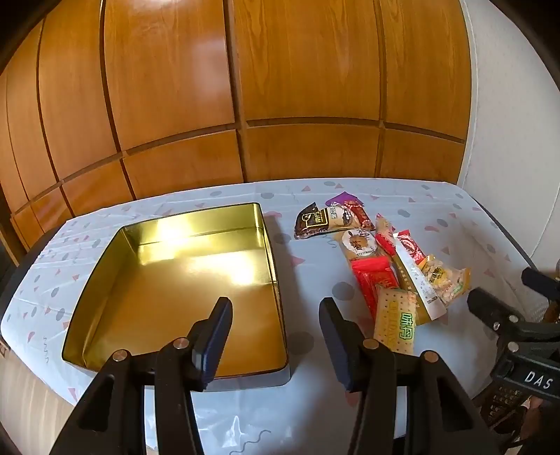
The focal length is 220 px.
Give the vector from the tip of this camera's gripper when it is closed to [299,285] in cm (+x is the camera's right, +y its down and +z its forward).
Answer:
(3.3, 2.2, 16.1)

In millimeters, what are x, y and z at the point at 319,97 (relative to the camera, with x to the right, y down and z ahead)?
(111, -369, 444)

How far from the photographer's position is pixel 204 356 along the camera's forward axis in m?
0.070

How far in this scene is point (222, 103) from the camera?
0.445 metres

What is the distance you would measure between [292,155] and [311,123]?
10.5cm

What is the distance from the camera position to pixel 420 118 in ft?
1.492

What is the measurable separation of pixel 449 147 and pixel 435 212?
0.339 m

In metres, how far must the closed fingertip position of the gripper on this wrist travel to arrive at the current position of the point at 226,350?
0.134

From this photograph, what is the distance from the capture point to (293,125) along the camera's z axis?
0.495 m

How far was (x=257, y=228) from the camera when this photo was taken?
0.379 m

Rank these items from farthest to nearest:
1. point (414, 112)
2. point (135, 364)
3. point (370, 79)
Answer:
point (414, 112) → point (370, 79) → point (135, 364)

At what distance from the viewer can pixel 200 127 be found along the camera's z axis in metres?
0.480

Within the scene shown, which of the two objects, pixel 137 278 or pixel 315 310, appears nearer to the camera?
pixel 315 310

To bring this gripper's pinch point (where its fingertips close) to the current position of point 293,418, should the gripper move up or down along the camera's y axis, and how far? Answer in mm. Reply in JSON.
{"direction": "down", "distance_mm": 131}

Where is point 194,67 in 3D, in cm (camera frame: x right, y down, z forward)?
(-20.2, -43.9, 36.9)

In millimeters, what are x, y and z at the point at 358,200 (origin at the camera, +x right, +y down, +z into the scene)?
(175, -91, 424)

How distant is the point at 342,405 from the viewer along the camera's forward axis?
0.527 feet

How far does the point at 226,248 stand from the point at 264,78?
41.7 cm

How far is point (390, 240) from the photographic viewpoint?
290 mm

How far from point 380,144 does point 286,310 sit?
21.19 inches

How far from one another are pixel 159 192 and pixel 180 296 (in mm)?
449

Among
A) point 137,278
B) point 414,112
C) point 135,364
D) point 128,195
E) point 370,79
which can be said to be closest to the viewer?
point 135,364

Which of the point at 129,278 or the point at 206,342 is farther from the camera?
the point at 129,278

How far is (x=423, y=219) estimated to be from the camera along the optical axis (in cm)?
39.6

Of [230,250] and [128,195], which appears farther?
[128,195]

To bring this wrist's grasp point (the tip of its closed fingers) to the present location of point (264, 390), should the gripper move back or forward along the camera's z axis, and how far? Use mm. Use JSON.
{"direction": "forward", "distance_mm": 50}

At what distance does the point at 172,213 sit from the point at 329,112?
1.534 ft
